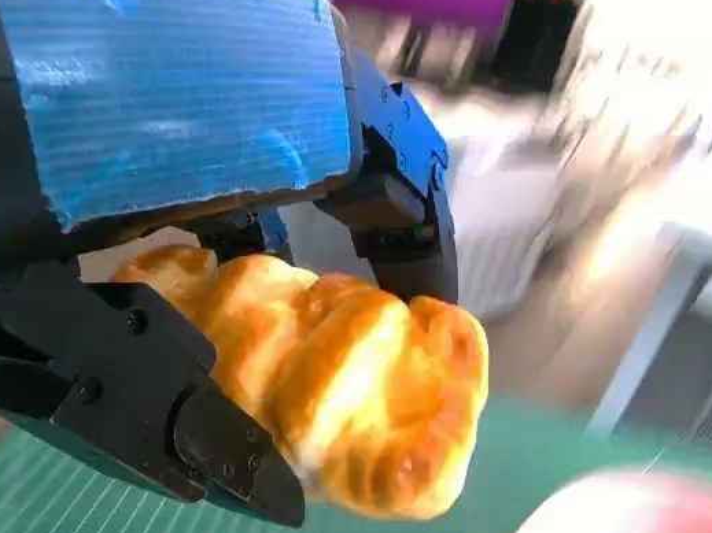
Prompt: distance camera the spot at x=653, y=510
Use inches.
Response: Roughly 8.3 in.

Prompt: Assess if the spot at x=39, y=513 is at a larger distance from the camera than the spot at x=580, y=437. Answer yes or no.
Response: No.

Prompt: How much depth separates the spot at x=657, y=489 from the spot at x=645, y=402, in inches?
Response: Roughly 33.5 in.

